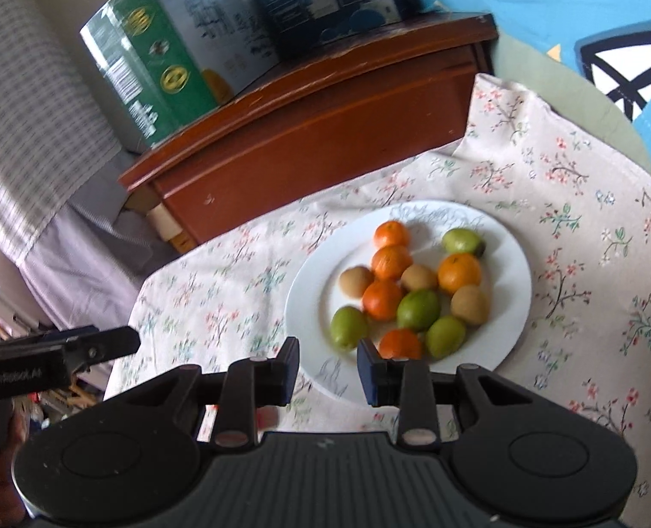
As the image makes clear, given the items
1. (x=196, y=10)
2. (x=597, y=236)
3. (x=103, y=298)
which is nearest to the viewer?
(x=597, y=236)

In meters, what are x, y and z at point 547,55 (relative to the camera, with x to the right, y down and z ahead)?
(0.184, -0.174, 0.173)

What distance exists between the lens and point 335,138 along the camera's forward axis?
13.57 inches

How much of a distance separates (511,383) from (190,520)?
3.21 inches

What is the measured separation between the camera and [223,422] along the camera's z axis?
0.061m

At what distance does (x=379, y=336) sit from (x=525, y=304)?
110mm

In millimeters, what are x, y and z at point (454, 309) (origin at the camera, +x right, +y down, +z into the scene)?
(86, 30, 201)

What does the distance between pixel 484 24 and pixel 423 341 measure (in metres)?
0.322

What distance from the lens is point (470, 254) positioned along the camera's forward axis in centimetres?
21.9

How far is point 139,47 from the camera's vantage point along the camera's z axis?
23.9cm

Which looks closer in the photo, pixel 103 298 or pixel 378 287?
pixel 378 287

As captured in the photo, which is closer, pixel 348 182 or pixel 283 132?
pixel 283 132

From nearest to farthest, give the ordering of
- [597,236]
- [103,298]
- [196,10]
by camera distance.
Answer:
[597,236]
[196,10]
[103,298]

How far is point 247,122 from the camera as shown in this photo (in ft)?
1.020

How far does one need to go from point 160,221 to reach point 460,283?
544mm

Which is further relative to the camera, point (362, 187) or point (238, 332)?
point (362, 187)

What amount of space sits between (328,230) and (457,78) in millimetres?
230

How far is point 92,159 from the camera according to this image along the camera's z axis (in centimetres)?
48.8

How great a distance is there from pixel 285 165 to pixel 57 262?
1.671 feet

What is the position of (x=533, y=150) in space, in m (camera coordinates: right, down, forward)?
(0.203, -0.112, 0.249)

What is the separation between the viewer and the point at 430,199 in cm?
32.1

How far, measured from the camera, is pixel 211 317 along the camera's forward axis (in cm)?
34.1

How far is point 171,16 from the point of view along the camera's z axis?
0.225m
